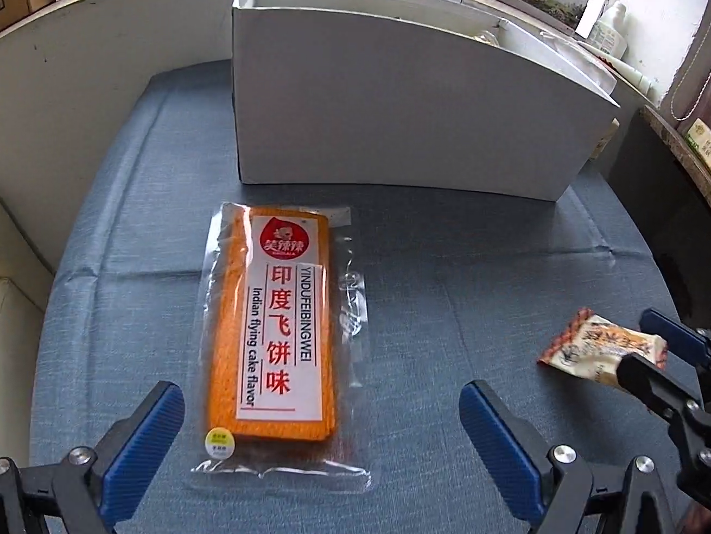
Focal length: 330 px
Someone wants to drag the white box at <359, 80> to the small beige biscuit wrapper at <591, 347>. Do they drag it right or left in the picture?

Right.

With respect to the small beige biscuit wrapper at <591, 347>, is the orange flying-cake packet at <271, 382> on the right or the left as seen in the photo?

Left.

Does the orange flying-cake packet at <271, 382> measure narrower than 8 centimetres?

Yes.

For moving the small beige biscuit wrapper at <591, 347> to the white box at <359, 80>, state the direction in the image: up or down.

Up.

